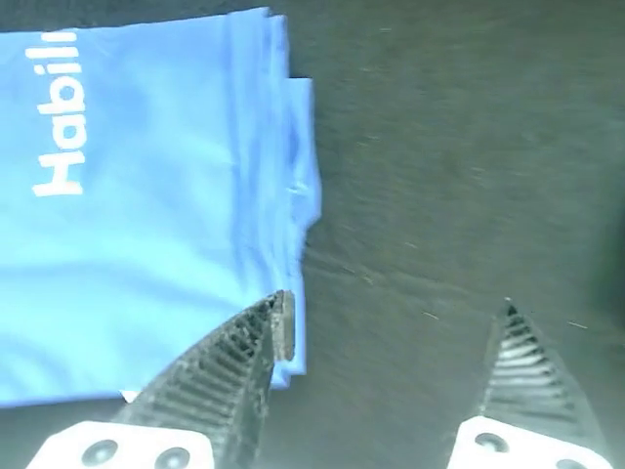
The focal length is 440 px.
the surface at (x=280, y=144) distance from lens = 20.1 cm
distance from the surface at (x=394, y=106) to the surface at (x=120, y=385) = 17.9 cm
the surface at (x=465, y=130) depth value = 20.2 cm
